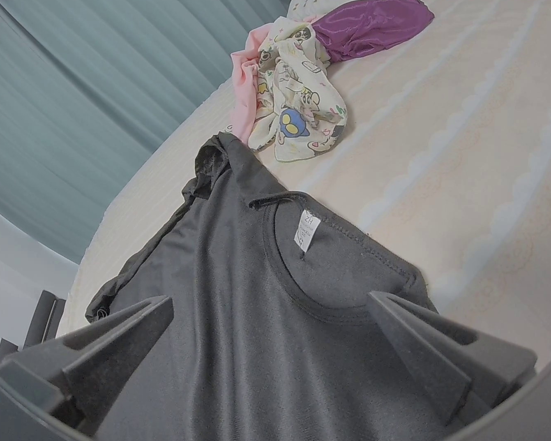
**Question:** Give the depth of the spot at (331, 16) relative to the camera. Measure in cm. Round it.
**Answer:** approx. 26 cm

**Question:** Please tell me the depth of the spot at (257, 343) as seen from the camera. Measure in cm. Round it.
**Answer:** approx. 16 cm

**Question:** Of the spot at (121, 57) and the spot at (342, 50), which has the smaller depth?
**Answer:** the spot at (342, 50)

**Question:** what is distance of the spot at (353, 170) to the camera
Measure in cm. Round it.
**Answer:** approx. 19 cm

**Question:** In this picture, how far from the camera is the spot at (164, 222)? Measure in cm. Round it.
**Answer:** approx. 40 cm

